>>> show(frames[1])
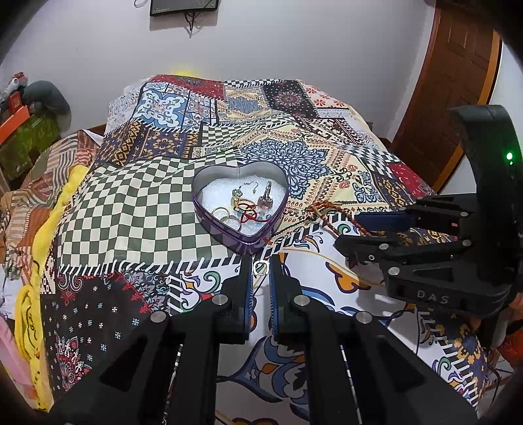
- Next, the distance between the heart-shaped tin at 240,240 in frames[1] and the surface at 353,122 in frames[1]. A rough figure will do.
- 0.58 meters
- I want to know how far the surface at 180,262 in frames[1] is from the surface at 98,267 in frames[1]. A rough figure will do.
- 0.10 meters
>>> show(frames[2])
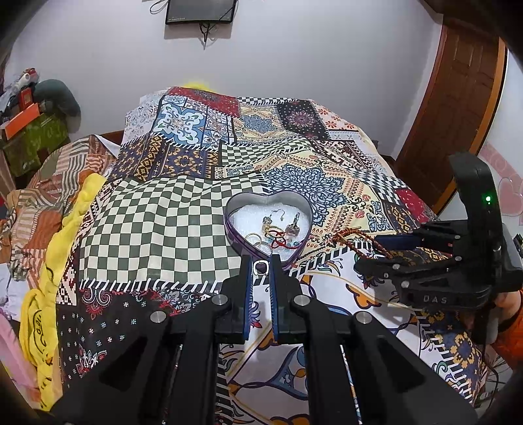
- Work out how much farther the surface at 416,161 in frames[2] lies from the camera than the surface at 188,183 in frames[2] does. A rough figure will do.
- 1.25 meters
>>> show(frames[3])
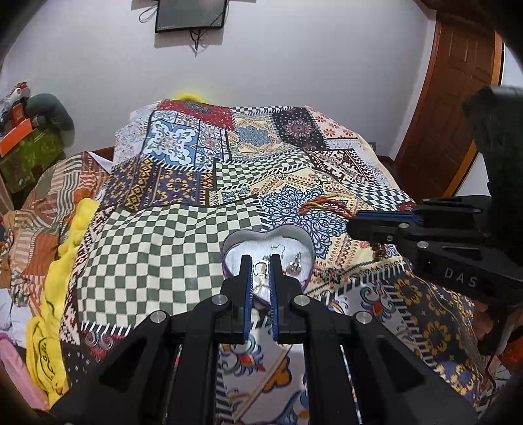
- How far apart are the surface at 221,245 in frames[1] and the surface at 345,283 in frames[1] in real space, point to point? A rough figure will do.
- 0.12 meters
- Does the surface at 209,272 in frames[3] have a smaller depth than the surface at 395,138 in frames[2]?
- yes
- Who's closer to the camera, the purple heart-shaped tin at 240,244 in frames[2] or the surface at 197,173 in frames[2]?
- the purple heart-shaped tin at 240,244 in frames[2]
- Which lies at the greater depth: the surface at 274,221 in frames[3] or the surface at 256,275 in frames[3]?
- the surface at 274,221 in frames[3]
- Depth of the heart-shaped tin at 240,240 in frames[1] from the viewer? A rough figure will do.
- 0.17 meters
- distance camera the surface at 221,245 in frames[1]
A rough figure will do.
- 0.19 meters
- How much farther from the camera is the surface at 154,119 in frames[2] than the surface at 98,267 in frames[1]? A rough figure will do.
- 0.24 meters
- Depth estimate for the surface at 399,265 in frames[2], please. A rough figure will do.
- 0.14 meters
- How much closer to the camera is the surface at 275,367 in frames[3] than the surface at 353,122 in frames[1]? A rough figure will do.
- 0.41 meters
